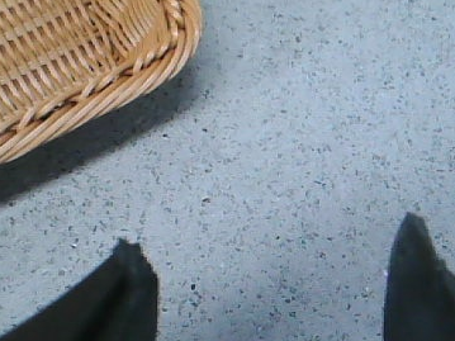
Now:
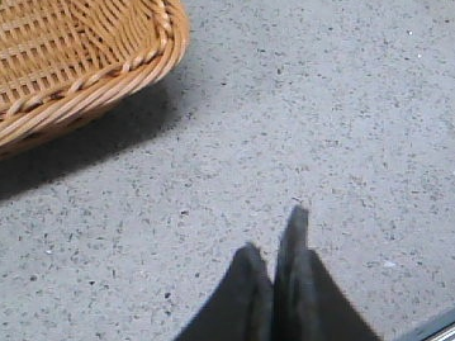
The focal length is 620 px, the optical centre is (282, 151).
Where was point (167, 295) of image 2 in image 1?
[193, 287]
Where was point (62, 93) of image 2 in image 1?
[76, 97]
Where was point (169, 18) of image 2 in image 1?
[179, 5]
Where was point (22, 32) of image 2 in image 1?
[26, 8]
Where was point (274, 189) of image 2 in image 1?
[295, 172]
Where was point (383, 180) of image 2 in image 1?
[407, 159]
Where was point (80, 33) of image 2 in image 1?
[87, 6]
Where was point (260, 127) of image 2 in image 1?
[279, 104]
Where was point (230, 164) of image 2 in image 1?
[249, 145]
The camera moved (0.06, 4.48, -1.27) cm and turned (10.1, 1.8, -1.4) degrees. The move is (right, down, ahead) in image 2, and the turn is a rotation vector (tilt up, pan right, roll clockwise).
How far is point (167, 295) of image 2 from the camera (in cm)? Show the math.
Match in image 1: (193, 287)
Lens distortion: small
Corrected for the turn = (193, 287) rotated by (-10.1, -1.8, 1.4) degrees = (162, 406)
Shift in y = 406 − 295 = 111 px
Pixels from centre = 406 − 151 = 255 px
Depth = (focal length × move down − pixels from centre × move ahead) ÷ shift = (620 × 4.48 − 255 × (-1.27)) ÷ 111 = (2777.6 − (-323.85)) ÷ 111 = 3101.45 ÷ 111 = 27.9 cm
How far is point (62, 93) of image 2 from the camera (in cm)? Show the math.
Match in image 1: (76, 97)
Lens distortion: small
Corrected for the turn = (76, 97) rotated by (-10.1, -1.8, 1.4) degrees = (54, 201)
Shift in y = 201 − 93 = 108 px
Pixels from centre = 201 − 151 = 50 px
Depth = (focal length × move down − pixels from centre × move ahead) ÷ shift = (620 × 4.48 − 50 × (-1.27)) ÷ 108 = (2777.6 − (-63.5)) ÷ 108 = 2841.1 ÷ 108 = 26.3 cm
